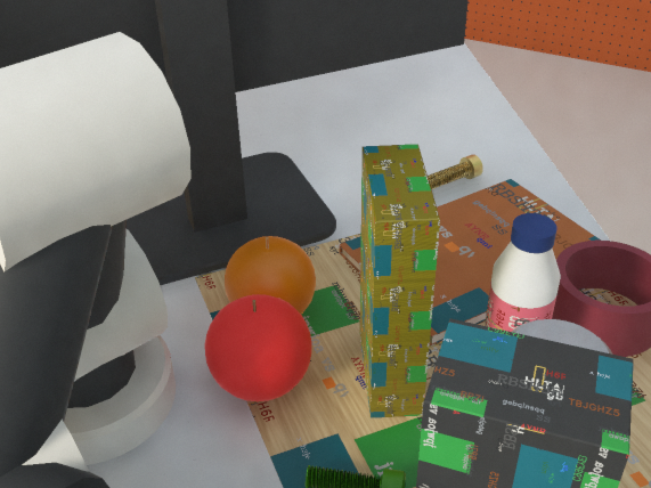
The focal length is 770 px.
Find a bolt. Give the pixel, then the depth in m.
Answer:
(360, 484), 0.522 m

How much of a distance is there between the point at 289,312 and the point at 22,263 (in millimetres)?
238

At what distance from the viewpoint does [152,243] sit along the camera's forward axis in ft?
2.447

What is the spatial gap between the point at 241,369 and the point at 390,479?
0.129 meters

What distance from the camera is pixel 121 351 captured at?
53.7 cm

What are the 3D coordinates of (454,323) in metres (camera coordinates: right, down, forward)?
(0.072, 0.044, 0.432)

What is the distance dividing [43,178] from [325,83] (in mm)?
712

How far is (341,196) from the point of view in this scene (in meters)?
0.821

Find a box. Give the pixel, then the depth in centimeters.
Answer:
(518, 450), 38.7 centimeters

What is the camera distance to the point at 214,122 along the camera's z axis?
2.288 ft

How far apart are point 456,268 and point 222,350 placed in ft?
0.812

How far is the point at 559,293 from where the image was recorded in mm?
638

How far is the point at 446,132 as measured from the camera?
0.922 meters

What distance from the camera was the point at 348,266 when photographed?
0.729m

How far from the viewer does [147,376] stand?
1.893ft

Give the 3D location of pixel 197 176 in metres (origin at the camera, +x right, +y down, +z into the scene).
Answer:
(-0.120, -0.064, 0.723)
